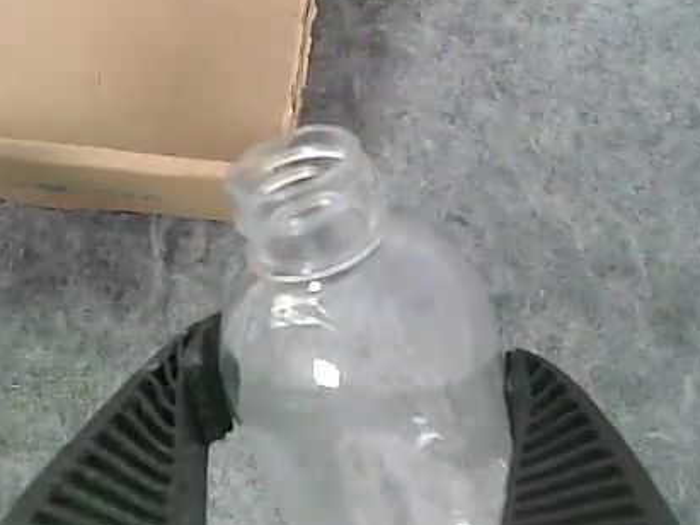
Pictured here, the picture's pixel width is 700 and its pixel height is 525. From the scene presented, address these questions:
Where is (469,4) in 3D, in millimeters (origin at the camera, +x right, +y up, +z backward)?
(41, 88, -258)

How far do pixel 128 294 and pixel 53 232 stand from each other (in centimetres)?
3.1

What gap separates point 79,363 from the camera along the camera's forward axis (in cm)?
23.0

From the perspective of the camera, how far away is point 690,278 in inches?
9.32

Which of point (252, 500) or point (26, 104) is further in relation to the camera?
point (26, 104)

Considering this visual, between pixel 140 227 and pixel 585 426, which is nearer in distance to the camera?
pixel 585 426

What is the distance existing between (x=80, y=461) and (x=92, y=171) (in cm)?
10.8

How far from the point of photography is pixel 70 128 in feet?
0.806

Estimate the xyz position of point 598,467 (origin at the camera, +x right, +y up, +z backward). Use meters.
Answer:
(0.032, -0.026, -0.098)

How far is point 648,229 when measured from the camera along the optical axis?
0.788ft

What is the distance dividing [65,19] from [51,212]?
0.217 ft

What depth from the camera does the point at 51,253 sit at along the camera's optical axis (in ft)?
0.781

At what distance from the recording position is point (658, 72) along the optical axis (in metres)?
0.253

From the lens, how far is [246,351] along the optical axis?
0.416ft

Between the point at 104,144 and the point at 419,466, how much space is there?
165 millimetres

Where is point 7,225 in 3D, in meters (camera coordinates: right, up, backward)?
(-0.106, 0.011, -0.240)

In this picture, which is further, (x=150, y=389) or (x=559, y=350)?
(x=559, y=350)

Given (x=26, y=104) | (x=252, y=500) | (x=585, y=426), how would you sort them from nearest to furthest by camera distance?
(x=585, y=426) → (x=252, y=500) → (x=26, y=104)

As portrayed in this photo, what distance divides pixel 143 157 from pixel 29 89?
87 mm

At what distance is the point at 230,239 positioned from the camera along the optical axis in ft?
0.785

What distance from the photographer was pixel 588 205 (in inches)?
9.53

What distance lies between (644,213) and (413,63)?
8.9 centimetres

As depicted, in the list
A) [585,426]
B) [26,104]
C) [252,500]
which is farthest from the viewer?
[26,104]
